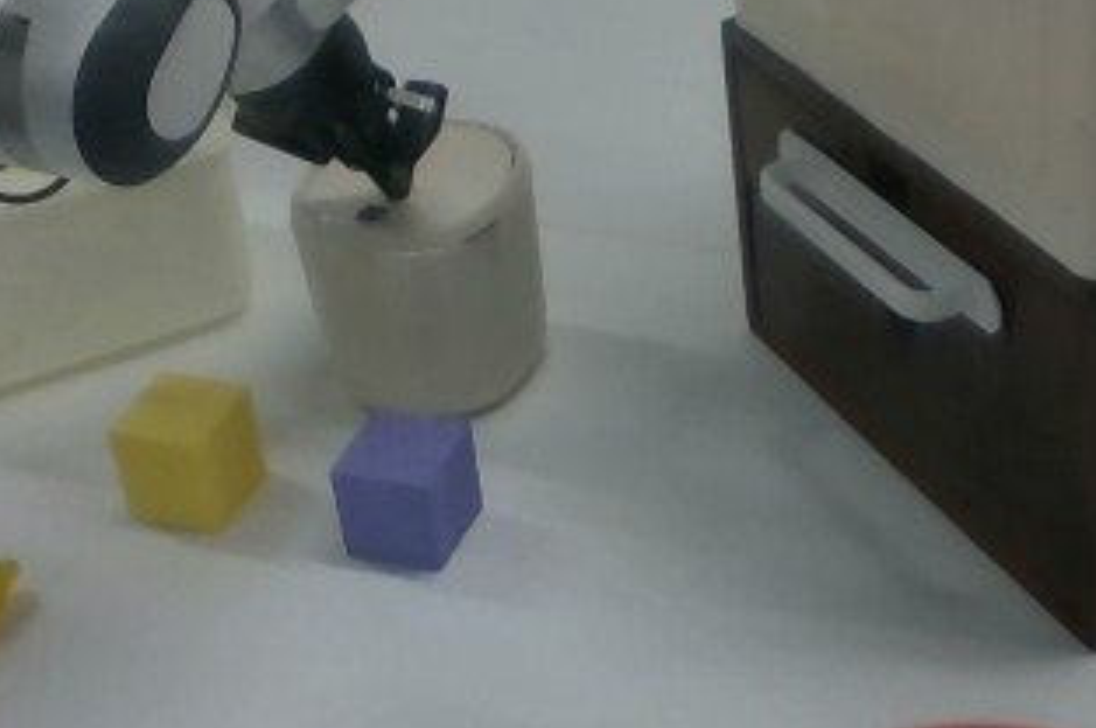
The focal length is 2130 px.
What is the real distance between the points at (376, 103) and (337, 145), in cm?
5.9
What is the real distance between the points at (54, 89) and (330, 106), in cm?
20.6
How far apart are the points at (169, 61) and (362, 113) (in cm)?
21.1
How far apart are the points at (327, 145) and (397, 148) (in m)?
0.038
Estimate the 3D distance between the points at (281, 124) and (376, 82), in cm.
5.6
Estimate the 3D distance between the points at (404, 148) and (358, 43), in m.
0.079
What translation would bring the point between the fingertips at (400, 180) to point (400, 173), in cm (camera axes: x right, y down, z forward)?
0.2, -0.2, -2.7
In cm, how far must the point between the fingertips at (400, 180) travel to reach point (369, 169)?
3.7
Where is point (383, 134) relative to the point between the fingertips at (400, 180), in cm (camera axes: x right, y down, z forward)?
-0.7, -2.2, -4.6
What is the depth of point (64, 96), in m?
0.904
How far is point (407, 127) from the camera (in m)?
1.127
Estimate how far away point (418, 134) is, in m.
1.128
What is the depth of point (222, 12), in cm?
94.7
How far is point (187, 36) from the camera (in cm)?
92.6
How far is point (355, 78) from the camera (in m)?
1.088
